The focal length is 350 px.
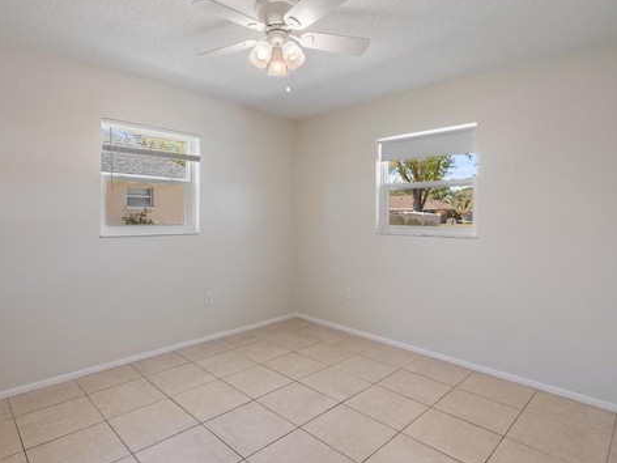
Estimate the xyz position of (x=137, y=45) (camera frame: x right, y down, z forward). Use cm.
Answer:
(-121, -132, 231)

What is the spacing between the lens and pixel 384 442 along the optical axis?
2099mm

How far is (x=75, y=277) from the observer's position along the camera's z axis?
257cm

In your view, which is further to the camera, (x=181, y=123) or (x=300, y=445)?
(x=181, y=123)

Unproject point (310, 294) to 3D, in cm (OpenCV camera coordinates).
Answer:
(0, 77, 435)

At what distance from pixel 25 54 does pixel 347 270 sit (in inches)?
136

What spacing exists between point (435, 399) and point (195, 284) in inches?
89.1

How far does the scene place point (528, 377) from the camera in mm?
2914

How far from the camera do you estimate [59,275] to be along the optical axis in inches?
97.8

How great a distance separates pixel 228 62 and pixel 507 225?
2553 mm

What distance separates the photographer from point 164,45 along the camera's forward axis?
7.64 feet

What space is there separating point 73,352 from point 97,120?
6.13 feet

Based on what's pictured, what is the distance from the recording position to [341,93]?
3.46 meters

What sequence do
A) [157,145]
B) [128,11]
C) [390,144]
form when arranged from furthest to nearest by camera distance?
[390,144] > [157,145] > [128,11]

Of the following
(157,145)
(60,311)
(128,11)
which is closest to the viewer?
(128,11)

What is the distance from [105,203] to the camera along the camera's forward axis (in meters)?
2.79

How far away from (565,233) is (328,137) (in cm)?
236

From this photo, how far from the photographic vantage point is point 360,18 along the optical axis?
2.14m

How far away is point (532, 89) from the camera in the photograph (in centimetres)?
282

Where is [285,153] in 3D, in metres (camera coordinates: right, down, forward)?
(-0.31, -0.97, 4.32)

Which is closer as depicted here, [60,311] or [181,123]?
[60,311]

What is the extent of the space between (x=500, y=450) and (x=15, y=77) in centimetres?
387

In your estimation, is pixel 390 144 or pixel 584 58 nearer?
pixel 584 58
